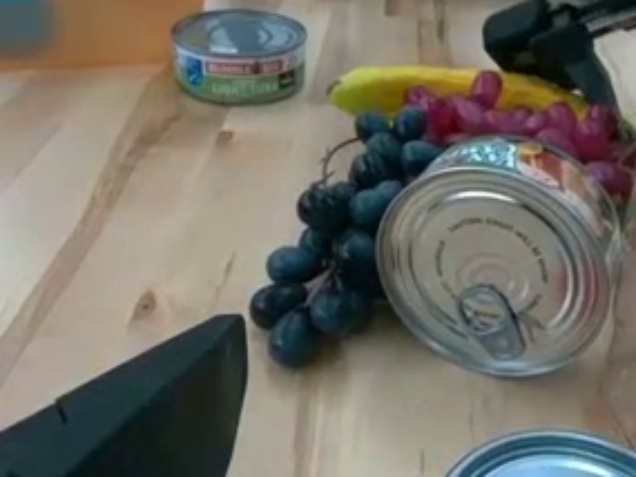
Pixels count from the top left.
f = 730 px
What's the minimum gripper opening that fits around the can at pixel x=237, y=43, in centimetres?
7.9 centimeters.
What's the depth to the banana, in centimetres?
43.4 centimeters.
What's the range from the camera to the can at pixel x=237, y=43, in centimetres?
45.1 centimeters.
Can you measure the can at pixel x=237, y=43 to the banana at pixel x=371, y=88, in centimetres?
9.2 centimeters.
